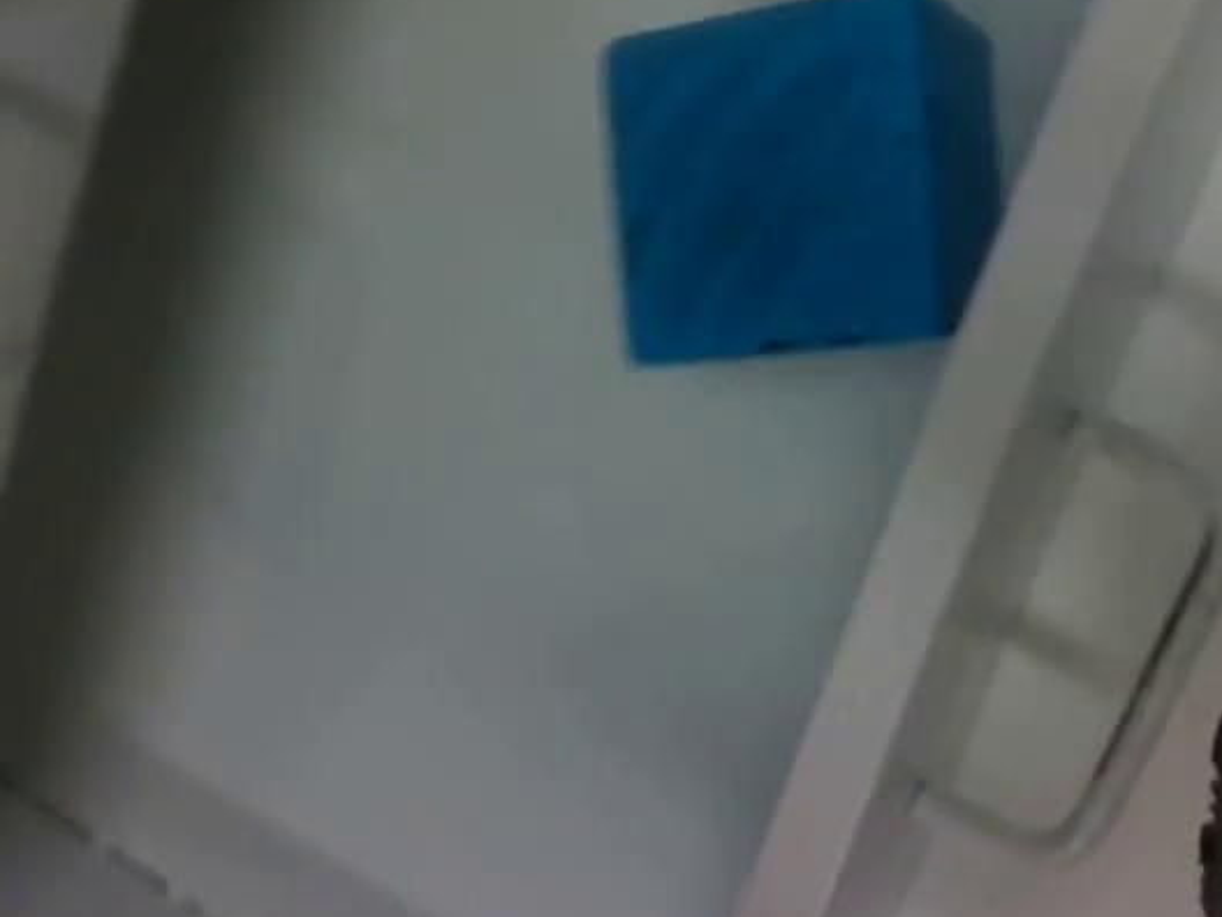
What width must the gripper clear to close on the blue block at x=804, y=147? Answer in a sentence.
It's about 2.5 inches across.

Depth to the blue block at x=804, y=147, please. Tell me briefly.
About 8.0 inches.

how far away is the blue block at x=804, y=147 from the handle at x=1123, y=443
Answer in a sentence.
I get 3.1 inches.

